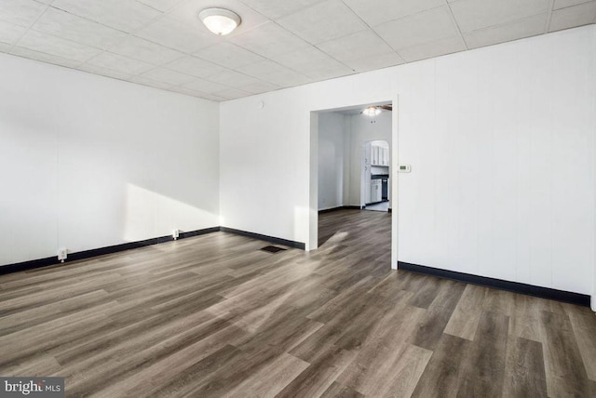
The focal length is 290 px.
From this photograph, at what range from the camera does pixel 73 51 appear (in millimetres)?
3643

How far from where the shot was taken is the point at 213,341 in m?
2.34

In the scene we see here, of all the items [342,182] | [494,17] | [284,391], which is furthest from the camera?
[342,182]

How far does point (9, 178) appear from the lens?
12.5ft

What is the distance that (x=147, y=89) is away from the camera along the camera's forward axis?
517 centimetres

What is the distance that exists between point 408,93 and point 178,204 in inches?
178

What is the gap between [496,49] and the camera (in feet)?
10.9

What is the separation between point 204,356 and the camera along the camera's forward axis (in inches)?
84.5

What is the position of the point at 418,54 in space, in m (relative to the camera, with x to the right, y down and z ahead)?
(1.48, -1.78, 3.60)

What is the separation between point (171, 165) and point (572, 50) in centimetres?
590

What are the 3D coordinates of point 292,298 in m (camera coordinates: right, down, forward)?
(-0.05, 1.07, 3.13)

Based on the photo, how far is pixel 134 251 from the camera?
4961 millimetres

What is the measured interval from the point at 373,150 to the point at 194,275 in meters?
9.48

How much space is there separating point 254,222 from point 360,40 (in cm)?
383

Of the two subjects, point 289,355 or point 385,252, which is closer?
point 289,355

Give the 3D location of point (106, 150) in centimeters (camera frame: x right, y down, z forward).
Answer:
(-309, -79, 472)

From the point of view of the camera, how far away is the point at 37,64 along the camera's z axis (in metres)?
3.97

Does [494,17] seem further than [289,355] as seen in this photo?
Yes

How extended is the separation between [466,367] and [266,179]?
433 centimetres

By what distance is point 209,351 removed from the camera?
87.3 inches

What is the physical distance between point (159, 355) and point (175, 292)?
1.21 meters

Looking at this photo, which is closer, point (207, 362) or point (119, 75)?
point (207, 362)

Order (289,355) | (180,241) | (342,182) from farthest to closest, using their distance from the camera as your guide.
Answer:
(342,182), (180,241), (289,355)
